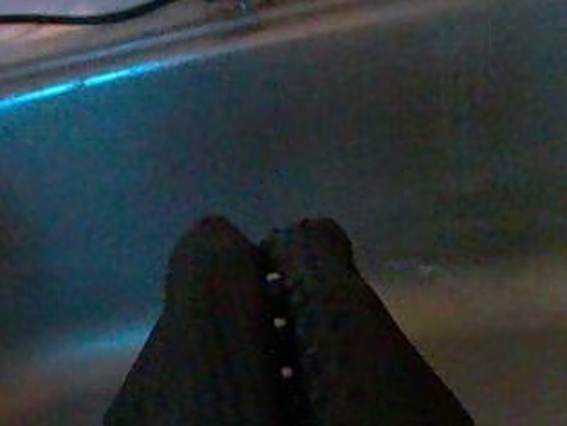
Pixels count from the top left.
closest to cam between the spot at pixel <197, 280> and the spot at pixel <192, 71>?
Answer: the spot at pixel <197, 280>
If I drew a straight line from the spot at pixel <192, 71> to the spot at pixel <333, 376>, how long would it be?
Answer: 0.30 m
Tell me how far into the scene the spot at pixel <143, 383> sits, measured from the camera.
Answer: 0.07 m
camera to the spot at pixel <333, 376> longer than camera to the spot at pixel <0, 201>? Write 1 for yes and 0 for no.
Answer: 0
